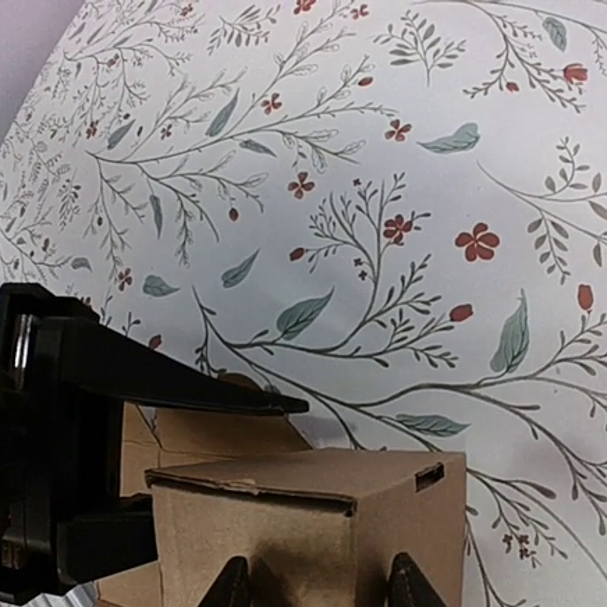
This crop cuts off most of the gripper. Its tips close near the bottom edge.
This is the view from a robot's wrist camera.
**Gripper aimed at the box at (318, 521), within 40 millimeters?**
Yes.

